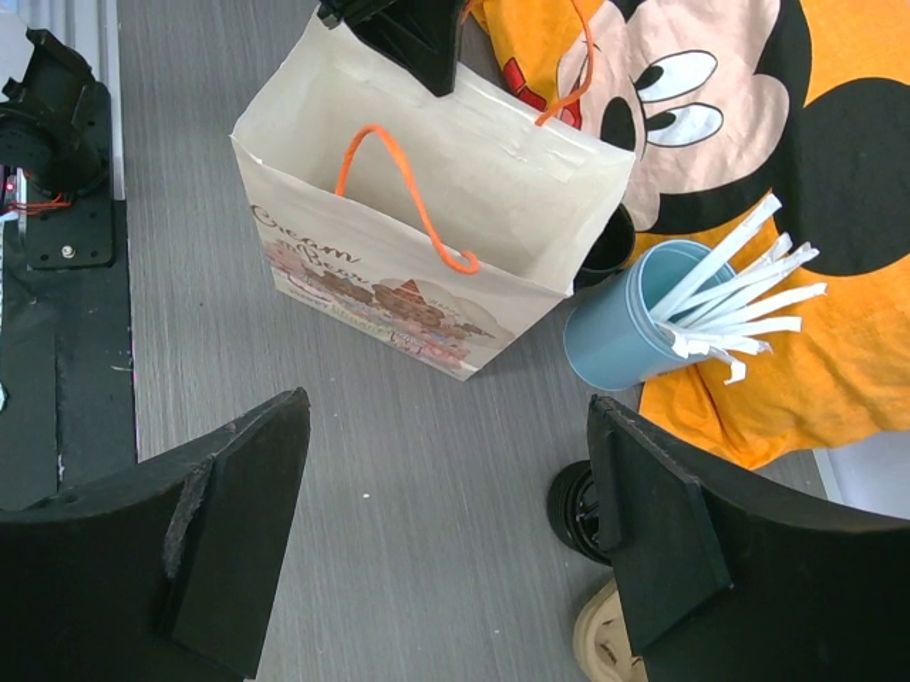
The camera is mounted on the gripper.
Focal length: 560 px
Vertically in the frame, which direction is the paper bag @ 522,195 from the blue cup: down or up?
(A) down
(B) up

B

Moving the gripper left: does that take it toward the paper bag @ 522,195?
(A) No
(B) Yes

A

To back the gripper away from the blue cup along the image's horizontal axis, should it move left or right?
(A) right
(B) left

B

